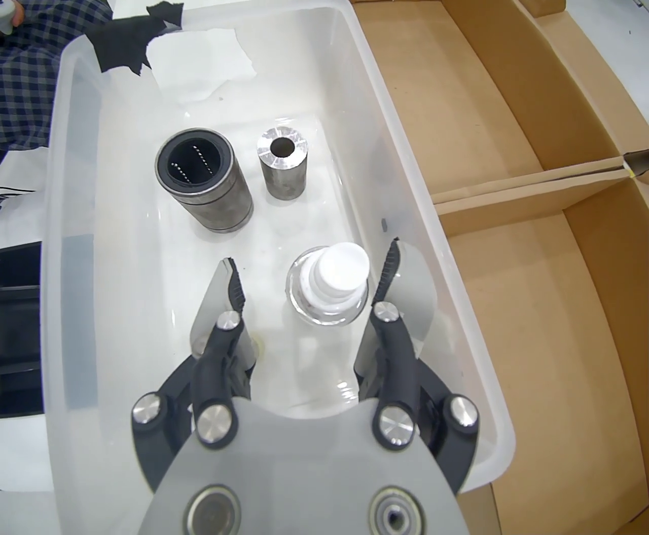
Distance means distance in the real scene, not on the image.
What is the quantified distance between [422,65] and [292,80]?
0.558 ft

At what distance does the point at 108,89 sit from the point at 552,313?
41.4cm

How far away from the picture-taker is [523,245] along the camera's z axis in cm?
22.0

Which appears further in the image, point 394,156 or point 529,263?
point 529,263

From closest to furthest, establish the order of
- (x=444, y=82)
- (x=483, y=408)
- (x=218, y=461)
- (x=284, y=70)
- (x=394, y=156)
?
(x=218, y=461)
(x=483, y=408)
(x=394, y=156)
(x=284, y=70)
(x=444, y=82)

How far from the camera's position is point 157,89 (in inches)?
7.37

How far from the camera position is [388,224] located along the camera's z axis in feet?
0.529

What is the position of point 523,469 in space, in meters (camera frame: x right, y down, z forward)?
(0.171, 0.174, 0.175)

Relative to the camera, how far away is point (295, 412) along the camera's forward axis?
18.3cm

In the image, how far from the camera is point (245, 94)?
0.212 metres

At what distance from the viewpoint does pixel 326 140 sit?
240 millimetres

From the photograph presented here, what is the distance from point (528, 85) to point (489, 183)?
7.22 inches

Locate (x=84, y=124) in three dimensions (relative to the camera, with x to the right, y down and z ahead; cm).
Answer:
(-14.6, -8.4, 14.5)

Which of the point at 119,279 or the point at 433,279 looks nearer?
the point at 433,279

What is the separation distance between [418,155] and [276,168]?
0.494 ft

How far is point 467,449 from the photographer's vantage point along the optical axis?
60mm

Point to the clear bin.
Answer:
[400, 167]

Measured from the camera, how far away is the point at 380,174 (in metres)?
0.157
